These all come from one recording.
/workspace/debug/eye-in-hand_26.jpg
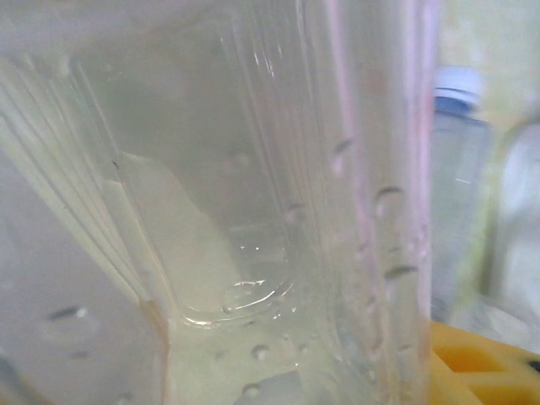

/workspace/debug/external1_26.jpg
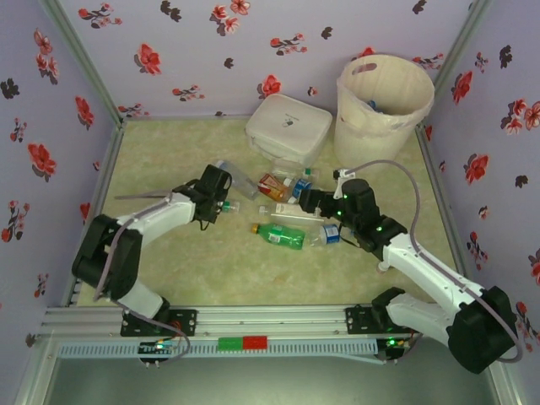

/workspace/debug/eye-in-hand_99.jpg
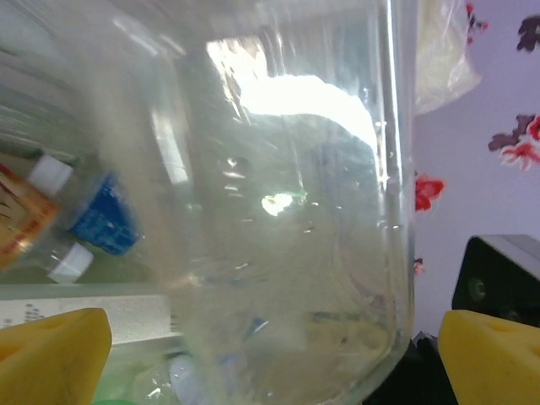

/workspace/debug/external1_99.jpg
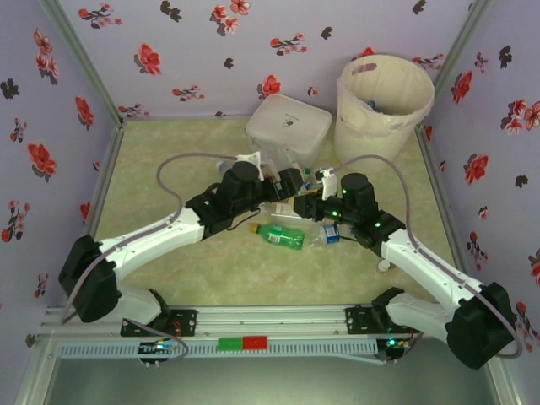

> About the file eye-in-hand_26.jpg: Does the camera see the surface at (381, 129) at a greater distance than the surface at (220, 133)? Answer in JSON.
{"result": true}
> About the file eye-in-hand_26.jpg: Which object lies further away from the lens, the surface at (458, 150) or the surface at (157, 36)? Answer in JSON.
{"result": "surface at (458, 150)"}
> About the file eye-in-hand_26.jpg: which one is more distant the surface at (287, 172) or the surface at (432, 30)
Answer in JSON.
{"result": "surface at (432, 30)"}
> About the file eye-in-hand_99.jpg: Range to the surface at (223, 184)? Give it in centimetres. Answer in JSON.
{"result_cm": 31.8}
